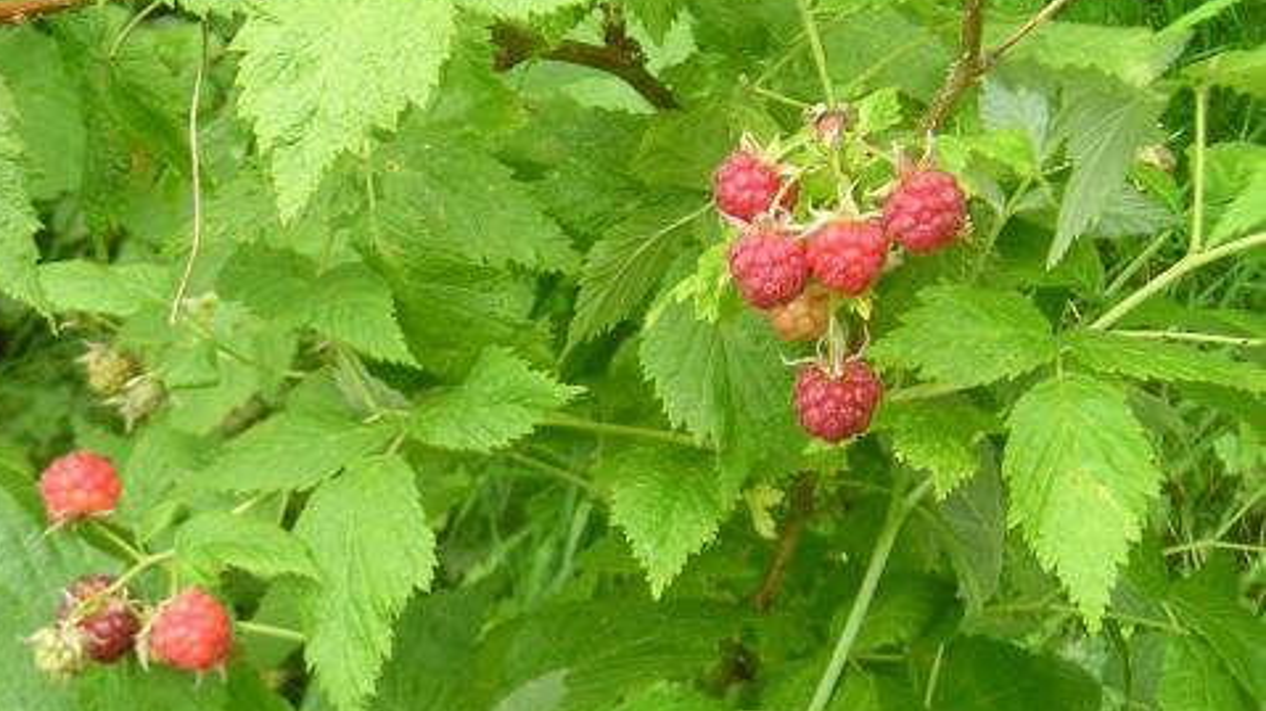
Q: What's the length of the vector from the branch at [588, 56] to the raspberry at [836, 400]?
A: 12.3 cm
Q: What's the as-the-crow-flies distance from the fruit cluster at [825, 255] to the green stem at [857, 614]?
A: 11.4 cm
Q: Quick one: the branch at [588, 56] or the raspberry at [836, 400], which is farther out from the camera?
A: the branch
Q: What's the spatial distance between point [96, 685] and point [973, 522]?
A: 19.1 cm
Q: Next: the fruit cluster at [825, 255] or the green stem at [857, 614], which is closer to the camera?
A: the fruit cluster
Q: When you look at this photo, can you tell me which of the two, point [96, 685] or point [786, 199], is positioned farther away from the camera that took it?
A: point [96, 685]
